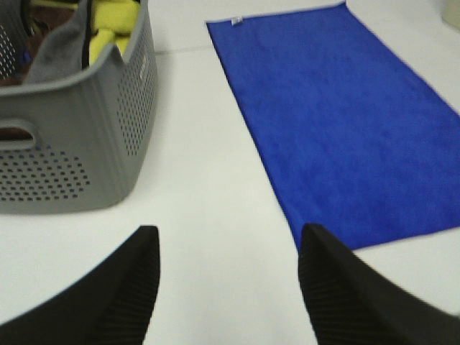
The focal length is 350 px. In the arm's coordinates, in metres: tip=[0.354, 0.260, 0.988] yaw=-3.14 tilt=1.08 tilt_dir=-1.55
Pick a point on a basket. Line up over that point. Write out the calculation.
Basket: pixel (87, 122)
Where the gripper would land: below the image
Offset right in the image ~ -0.138 m
Offset up in the image ~ 0.195 m
Image right, in the arm's axes = (cos(yaw), sin(yaw)) = (cos(-3.14), sin(-3.14)) = (-1.000, -0.002)
Image up, in the arm's axes = (-sin(yaw), cos(yaw)) = (0.002, -1.000)
Move = offset right * image right + offset up * image up = -0.138 * (-1.000, -0.002) + 0.195 * (0.002, -1.000) = (0.138, -0.195) m
Goal = tip + move = (0.354, 0.260) + (0.138, -0.195) = (0.492, 0.065) m
Distance to move = sqrt(0.138**2 + (-0.195)**2) = 0.239 m
Lined up before moving (within 0.02 m)? 0.239 >= 0.02, so no
